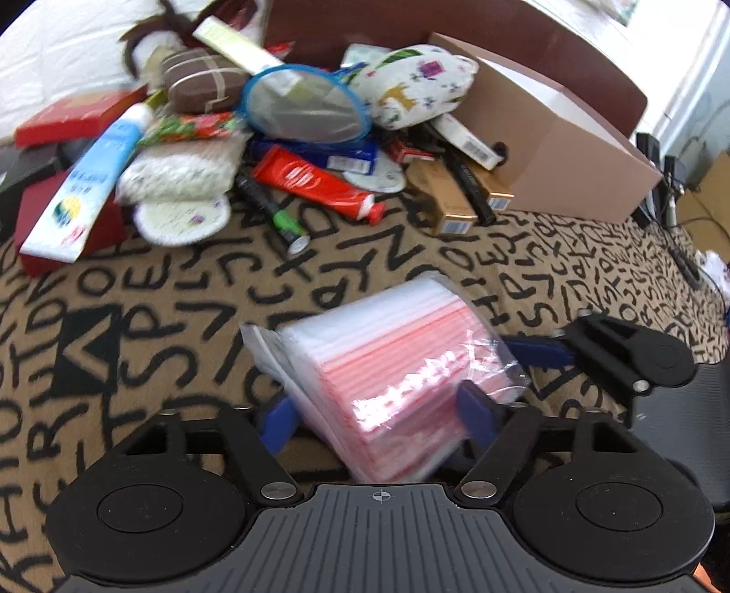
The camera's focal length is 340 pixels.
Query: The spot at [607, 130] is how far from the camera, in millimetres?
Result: 419 millimetres
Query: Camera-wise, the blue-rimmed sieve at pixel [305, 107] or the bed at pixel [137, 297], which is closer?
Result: the bed
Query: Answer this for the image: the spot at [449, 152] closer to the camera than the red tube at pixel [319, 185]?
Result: no
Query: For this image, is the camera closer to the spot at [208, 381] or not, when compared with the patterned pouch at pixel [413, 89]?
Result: yes
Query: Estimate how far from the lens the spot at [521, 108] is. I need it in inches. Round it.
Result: 10 inches
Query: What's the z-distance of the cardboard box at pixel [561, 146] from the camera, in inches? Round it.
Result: 10 inches
